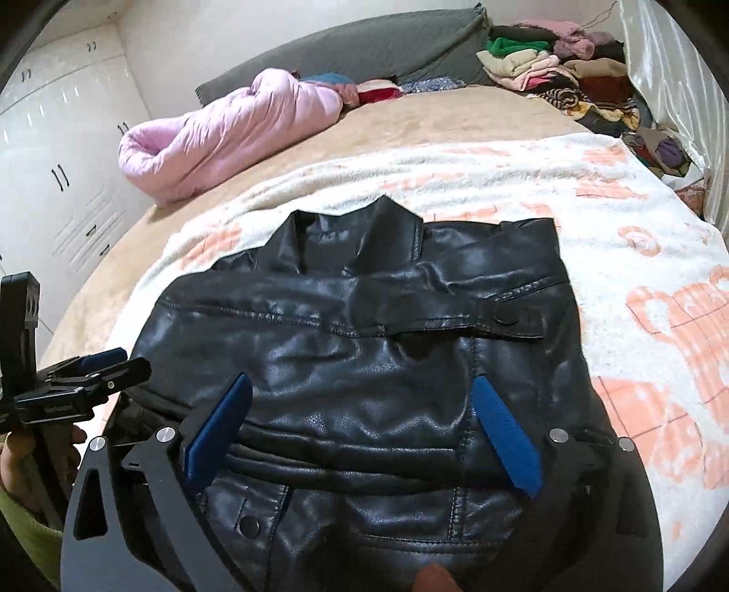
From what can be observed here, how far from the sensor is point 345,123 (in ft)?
3.058

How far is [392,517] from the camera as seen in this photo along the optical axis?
0.395 ft

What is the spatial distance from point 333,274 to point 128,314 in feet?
1.398

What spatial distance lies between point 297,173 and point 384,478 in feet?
1.781

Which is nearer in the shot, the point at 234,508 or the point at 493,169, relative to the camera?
the point at 234,508

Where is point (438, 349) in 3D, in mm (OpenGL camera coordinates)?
(45, -29, -160)

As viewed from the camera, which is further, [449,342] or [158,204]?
[158,204]

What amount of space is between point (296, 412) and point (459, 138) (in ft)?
2.034

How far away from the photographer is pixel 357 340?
19.3cm

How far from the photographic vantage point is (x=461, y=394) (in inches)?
5.11

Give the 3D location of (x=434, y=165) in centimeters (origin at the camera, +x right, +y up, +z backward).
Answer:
(12.0, 22.2, -41.5)

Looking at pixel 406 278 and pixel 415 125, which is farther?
pixel 415 125

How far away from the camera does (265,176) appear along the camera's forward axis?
2.177 ft

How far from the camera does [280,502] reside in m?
0.136

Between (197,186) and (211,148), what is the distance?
0.525 ft

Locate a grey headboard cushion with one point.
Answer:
(365, 50)

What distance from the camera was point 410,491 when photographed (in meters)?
0.127

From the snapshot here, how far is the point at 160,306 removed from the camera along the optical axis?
0.280m
